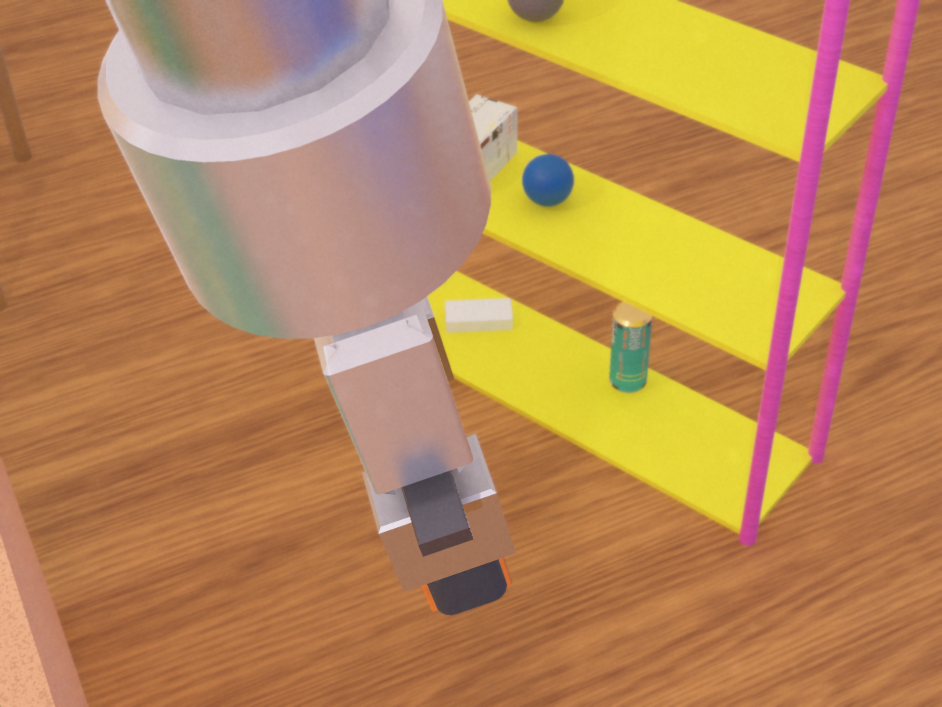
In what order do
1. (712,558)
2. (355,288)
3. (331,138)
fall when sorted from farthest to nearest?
1. (712,558)
2. (355,288)
3. (331,138)

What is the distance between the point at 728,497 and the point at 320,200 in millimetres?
1694

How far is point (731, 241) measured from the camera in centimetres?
184.9

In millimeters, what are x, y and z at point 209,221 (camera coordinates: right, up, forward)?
(-53, 27, 300)

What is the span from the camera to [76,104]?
2632mm

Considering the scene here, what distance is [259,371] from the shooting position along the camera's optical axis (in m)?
2.13

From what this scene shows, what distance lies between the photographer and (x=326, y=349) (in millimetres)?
324

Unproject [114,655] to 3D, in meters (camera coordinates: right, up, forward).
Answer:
(-0.429, -0.363, 1.789)

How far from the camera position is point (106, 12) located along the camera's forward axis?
9.363 feet

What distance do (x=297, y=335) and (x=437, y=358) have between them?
3.1cm

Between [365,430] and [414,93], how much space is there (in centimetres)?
8.4

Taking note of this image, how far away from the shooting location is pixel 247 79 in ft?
0.93

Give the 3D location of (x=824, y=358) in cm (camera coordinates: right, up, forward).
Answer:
(50.6, -0.7, 212.8)

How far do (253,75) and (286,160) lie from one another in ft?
0.06

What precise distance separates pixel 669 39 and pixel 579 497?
622 mm

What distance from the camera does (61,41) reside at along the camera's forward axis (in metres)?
2.79

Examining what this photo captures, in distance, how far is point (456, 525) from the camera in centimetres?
35.2

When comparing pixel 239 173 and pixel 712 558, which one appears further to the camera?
pixel 712 558

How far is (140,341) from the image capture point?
7.175ft

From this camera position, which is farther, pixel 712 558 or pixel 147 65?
pixel 712 558

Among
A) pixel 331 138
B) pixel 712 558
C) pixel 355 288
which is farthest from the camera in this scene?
pixel 712 558

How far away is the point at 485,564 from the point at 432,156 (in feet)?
0.46
